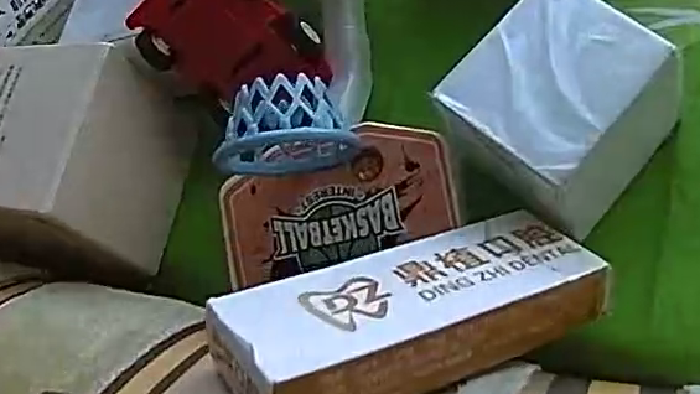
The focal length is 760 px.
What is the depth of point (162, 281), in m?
0.213
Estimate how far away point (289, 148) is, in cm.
17.1
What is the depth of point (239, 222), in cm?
19.9
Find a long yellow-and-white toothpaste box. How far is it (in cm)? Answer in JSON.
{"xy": [411, 323], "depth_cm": 13.3}
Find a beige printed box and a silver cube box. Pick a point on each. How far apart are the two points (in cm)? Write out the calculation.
Beige printed box: pixel (34, 156), depth ≈ 17.9 cm
Silver cube box: pixel (560, 119), depth ≈ 16.0 cm
Difference in the image plane ≈ 12.9 cm
Depth difference = 17.9 - 16.0 = 1.9 cm
Distance = √(difference in the image plane² + depth difference²) = √(12.9² + 1.9²) = 13.0 cm
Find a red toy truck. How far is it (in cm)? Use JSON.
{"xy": [226, 26], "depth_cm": 19.7}
